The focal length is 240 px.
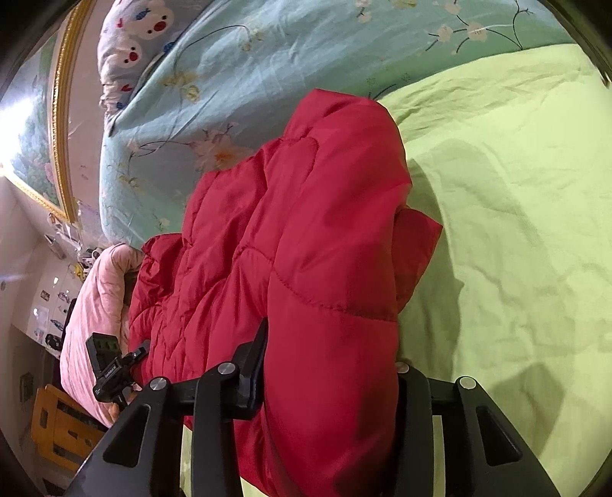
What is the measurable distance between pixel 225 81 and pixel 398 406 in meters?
0.341

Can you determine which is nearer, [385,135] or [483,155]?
[385,135]

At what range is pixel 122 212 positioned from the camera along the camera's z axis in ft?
1.513

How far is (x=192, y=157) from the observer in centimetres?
32.1

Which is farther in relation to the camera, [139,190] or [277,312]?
[139,190]

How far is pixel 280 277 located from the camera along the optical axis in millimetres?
101

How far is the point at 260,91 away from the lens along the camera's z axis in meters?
0.224

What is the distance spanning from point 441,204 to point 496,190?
4.9 cm

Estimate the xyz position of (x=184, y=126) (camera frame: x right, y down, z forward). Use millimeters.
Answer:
(-179, -195, 264)

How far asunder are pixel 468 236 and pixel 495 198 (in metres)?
0.039

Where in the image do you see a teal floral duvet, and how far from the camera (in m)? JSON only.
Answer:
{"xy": [268, 69], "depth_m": 0.202}

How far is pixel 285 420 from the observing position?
7.1 cm

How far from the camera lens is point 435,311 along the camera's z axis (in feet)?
0.470

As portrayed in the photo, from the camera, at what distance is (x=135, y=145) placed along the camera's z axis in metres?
0.289

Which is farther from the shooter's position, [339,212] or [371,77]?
[371,77]

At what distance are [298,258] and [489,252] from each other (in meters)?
0.129

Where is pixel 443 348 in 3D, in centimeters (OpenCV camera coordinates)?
(8.7, 5.6, 12.9)

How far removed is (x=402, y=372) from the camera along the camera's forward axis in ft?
0.256
